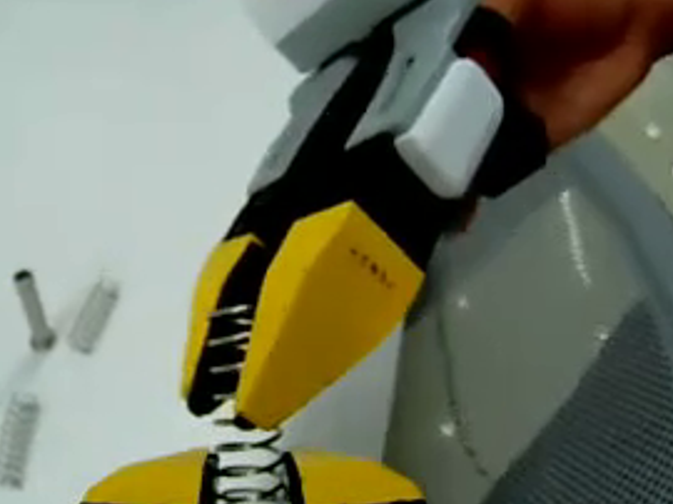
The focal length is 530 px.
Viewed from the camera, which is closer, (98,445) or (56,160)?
(98,445)

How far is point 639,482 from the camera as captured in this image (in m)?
0.187

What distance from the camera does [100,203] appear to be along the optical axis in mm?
378

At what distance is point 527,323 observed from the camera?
1.005 ft

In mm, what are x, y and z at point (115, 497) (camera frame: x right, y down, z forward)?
(-37, 44, 80)

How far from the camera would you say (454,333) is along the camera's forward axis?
0.357 m

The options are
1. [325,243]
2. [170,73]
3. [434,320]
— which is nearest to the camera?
[325,243]

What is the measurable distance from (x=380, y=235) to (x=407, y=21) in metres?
0.079

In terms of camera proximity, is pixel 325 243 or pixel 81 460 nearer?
pixel 325 243

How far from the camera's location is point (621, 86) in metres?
0.187

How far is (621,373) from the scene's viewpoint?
0.228 meters

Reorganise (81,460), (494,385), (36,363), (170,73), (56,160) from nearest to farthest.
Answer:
(81,460) < (36,363) < (494,385) < (56,160) < (170,73)

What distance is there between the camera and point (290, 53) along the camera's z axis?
7.18 inches

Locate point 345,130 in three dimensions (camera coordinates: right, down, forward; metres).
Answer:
(0.003, -0.038, 0.163)

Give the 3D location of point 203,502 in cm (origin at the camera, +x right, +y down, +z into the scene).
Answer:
(-2.2, 4.5, 8.4)

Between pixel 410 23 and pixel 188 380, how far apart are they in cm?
12.0

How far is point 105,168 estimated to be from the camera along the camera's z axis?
410 millimetres

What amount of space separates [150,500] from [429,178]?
0.295ft

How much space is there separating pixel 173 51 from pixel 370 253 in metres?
0.583

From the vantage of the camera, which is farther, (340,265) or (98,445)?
(98,445)

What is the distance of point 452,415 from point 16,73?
569 mm

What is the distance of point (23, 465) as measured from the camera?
0.738 ft
